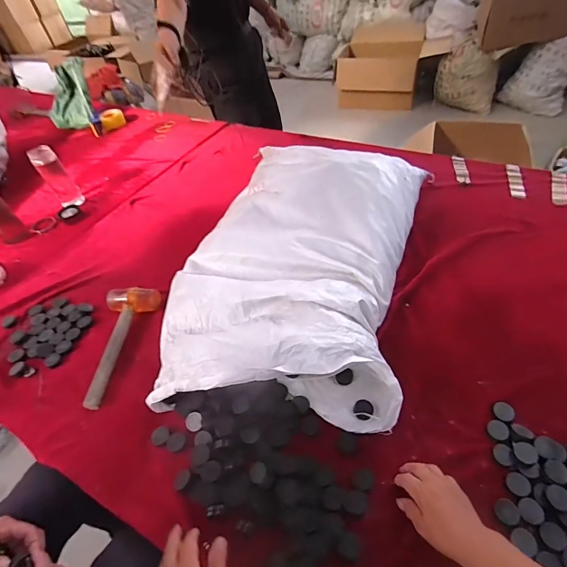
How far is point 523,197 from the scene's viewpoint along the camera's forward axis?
95.1 centimetres

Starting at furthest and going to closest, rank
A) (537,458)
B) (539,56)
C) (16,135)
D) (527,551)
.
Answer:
(539,56) > (16,135) > (537,458) > (527,551)

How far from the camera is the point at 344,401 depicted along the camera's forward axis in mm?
623

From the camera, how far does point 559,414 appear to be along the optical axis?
60.3 centimetres

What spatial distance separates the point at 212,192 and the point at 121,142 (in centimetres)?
60.1

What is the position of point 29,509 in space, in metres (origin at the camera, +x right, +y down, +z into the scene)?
(-0.517, 0.462, 0.711)

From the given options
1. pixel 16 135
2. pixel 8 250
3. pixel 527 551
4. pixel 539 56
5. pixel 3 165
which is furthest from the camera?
pixel 539 56

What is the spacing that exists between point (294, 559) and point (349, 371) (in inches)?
11.93

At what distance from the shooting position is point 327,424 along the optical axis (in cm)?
59.6

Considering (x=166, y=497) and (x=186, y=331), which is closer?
(x=166, y=497)

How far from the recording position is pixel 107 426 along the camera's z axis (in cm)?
65.4

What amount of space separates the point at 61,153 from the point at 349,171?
120.1 cm

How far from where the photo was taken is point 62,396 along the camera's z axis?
716mm

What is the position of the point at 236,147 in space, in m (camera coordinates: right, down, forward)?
(-0.171, -0.505, 1.329)

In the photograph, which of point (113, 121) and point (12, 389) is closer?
point (12, 389)

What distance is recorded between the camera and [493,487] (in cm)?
49.5

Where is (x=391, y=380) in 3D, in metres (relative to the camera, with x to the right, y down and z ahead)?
(0.177, 0.160, 0.553)

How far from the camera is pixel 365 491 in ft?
1.67

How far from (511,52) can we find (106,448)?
9.457ft

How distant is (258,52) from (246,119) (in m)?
0.26

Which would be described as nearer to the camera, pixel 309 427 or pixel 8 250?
pixel 309 427

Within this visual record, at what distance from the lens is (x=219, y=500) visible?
522 mm

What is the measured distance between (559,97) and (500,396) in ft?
7.77
